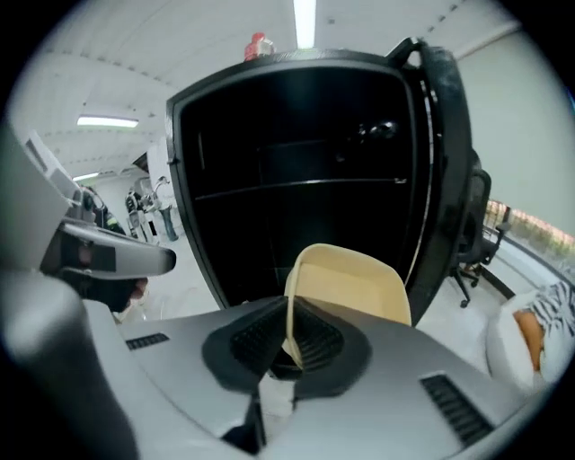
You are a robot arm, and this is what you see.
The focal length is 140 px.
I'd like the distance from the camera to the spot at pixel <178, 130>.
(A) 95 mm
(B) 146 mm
B

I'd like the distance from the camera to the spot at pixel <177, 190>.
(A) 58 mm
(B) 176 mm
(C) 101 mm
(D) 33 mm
B

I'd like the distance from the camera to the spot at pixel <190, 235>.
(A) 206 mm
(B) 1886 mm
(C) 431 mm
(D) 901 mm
A

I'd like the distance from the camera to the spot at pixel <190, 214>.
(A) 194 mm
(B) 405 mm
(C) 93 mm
A

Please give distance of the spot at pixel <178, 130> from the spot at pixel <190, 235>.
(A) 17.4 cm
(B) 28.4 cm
A

